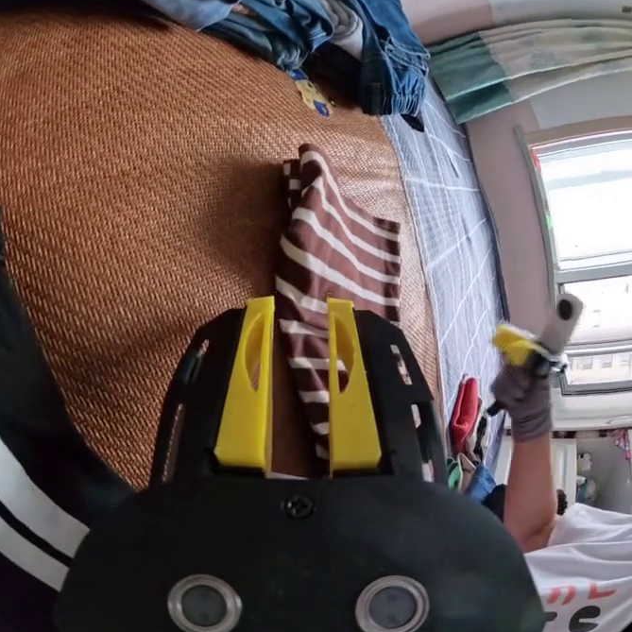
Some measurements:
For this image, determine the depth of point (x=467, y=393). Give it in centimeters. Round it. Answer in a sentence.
The depth of point (x=467, y=393) is 95 centimeters.
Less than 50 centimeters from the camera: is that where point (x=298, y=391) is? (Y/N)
Y
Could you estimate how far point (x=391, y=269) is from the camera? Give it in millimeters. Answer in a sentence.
Point (x=391, y=269) has a depth from the camera of 477 millimeters.
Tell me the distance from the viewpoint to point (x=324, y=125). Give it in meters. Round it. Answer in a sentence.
Looking through the camera, point (x=324, y=125) is about 0.37 meters away.
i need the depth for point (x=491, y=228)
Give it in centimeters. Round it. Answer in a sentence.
Point (x=491, y=228) sits 202 centimeters from the camera.
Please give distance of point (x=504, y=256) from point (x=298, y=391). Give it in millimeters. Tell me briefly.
Straight-line distance, point (x=504, y=256) to point (x=298, y=391): 2610 millimeters.
